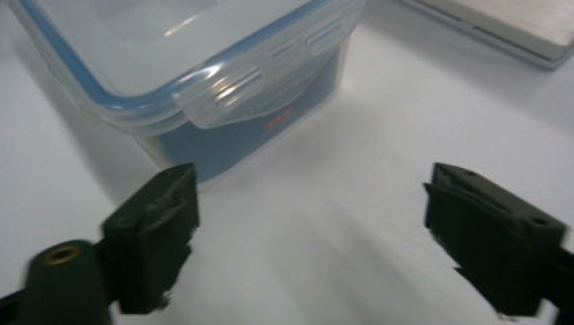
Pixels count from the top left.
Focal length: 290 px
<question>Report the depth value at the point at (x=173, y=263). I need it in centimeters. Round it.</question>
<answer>8</answer>
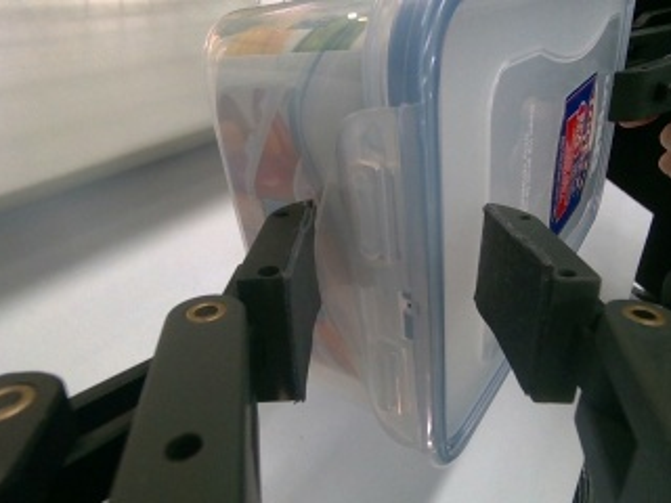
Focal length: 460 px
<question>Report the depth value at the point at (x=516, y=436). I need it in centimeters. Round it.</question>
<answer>25</answer>
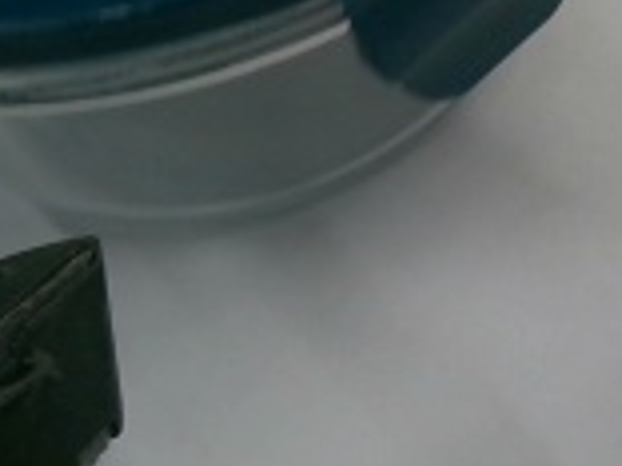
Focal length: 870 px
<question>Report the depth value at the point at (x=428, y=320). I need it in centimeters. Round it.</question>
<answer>15</answer>
